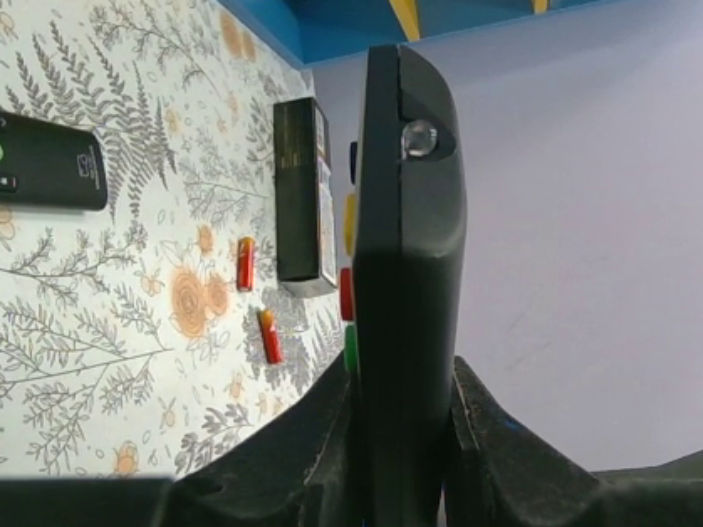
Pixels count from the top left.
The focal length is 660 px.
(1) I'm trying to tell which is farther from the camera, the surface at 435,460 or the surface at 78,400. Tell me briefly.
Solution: Probably the surface at 78,400.
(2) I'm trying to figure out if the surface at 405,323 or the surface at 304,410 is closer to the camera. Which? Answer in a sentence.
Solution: The surface at 405,323 is in front.
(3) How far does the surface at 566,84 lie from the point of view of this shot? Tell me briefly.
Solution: 776 mm, roughly.
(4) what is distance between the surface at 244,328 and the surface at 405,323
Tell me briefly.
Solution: About 428 mm apart.
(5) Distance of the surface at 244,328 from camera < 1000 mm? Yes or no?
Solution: Yes.
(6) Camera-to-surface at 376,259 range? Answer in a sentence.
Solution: The surface at 376,259 sits about 72 mm away.
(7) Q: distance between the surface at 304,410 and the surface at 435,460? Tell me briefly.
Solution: Straight line: 23 mm.
